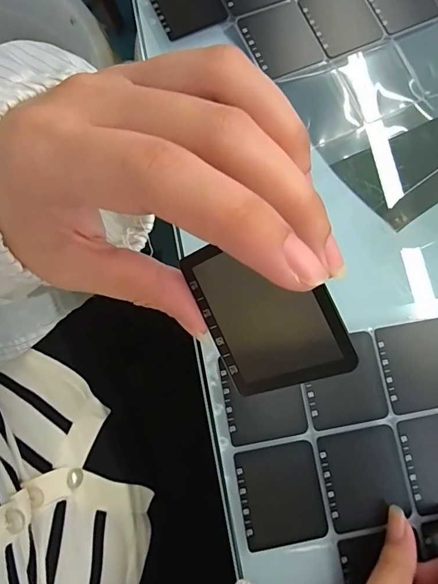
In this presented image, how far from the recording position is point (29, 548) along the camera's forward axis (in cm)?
29.5

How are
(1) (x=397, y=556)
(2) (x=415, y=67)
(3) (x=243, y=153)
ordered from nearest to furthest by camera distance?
(3) (x=243, y=153) → (1) (x=397, y=556) → (2) (x=415, y=67)

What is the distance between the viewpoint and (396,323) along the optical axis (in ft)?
0.934

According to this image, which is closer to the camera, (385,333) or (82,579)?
(385,333)

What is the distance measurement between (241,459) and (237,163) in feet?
0.704

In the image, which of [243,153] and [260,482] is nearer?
[243,153]

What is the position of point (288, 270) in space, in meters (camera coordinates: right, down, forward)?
(0.016, -0.005, 0.094)

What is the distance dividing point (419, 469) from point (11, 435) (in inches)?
11.44

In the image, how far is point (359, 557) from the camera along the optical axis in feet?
0.867

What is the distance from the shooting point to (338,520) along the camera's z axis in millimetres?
267

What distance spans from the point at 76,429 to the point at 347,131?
12.45 inches

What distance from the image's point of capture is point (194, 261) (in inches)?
6.06

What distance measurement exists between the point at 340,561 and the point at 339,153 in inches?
10.35

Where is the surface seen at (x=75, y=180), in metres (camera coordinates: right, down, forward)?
(-0.036, -0.028, 0.104)

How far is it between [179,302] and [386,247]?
0.651 ft

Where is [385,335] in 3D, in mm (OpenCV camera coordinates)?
(111, 27, 284)

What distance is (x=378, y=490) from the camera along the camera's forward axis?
10.65 inches

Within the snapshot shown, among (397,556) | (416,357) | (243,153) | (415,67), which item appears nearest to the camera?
(243,153)

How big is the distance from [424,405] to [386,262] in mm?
97

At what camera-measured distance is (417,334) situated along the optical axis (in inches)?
11.18

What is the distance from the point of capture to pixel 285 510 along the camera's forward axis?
0.268 m

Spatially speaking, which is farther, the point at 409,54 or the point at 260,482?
the point at 409,54

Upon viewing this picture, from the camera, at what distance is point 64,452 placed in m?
0.341
